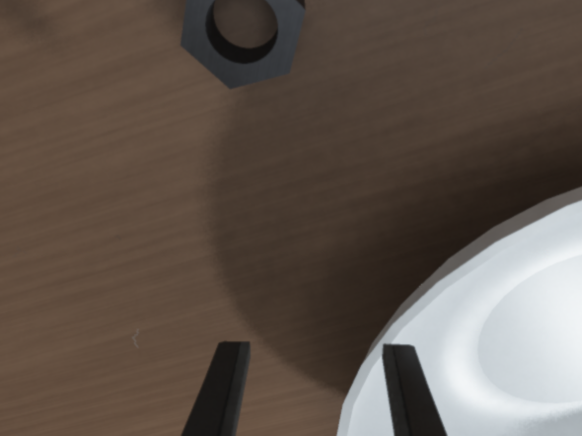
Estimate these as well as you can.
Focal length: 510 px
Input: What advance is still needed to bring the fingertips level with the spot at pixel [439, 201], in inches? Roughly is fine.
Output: Roughly 2 inches
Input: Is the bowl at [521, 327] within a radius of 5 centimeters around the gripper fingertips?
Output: No
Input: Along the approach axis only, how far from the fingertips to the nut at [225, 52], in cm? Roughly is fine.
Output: Roughly 3 centimeters
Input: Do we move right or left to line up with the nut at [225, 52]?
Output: Left
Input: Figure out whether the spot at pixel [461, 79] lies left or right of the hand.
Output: Right
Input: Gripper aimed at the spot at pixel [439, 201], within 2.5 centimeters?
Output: No
